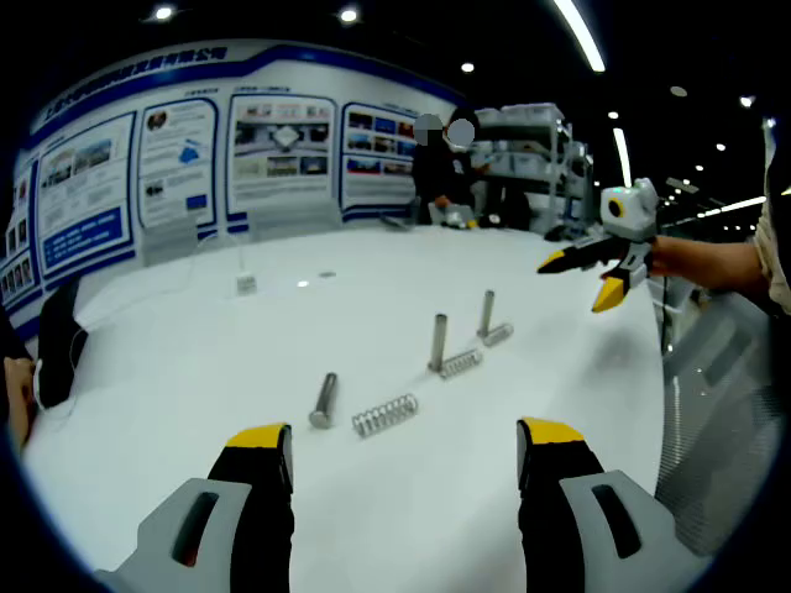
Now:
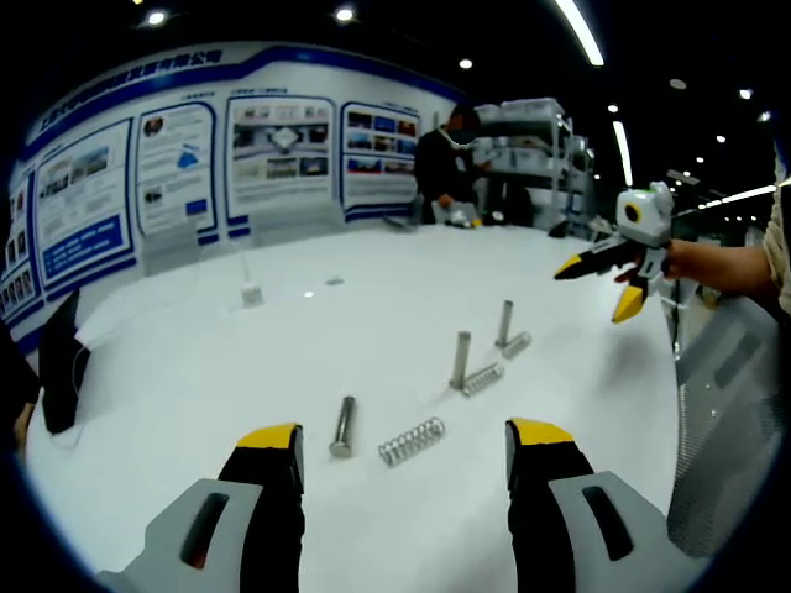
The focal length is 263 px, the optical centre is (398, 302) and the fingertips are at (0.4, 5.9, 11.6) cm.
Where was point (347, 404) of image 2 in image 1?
[329, 380]
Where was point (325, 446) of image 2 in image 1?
[305, 416]
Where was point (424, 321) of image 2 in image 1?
[409, 311]
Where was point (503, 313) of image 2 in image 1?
[485, 303]
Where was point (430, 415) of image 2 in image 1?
[405, 392]
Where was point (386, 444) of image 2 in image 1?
[360, 415]
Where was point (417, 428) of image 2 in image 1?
[391, 402]
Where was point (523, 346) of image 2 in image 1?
[505, 336]
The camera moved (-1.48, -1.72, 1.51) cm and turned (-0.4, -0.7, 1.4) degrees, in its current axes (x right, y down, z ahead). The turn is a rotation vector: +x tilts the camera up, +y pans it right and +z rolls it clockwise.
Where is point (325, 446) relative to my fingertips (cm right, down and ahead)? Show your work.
Match in image 1: (305, 416)
Lens distortion: too large to triangulate
Estimated depth ≈ 17.4 cm
Right of the camera ≈ -5.6 cm
Down from the camera ≈ 11.1 cm
From the fingertips = (right, down, depth) - fingertips = (-5.6, 11.1, 17.4) - (0.4, 5.9, 11.6) = (-6.0, 5.2, 5.8) cm
Between the fingers? no
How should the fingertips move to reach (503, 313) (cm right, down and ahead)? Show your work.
Match in image 1: (485, 303)
Lens distortion: too large to triangulate
Estimated depth ≈ 28.8 cm
Right of the camera ≈ 12.1 cm
Down from the camera ≈ 1.3 cm
From the fingertips = (right, down, depth) - fingertips = (12.1, 1.3, 28.8) - (0.4, 5.9, 11.6) = (11.7, -4.6, 17.2) cm
Between the fingers? no
